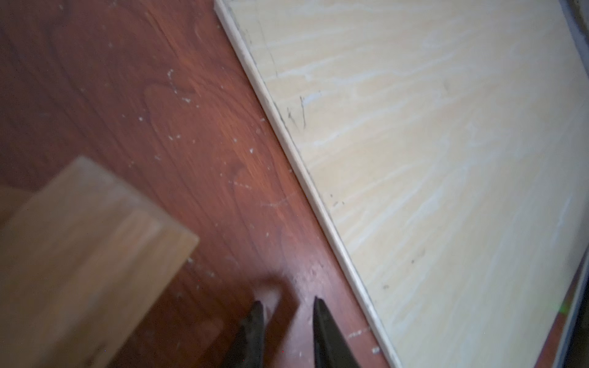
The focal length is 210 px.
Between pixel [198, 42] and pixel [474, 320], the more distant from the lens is pixel [474, 320].
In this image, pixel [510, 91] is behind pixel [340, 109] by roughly 7.8 cm.
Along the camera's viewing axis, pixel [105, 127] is 8.8 cm out.
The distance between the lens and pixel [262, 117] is 11.2 cm.
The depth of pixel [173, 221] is 9.3 cm.
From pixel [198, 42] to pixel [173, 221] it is 8.6 cm.
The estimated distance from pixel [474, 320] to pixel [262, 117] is 19.6 cm.
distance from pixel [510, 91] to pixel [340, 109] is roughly 20.7 cm
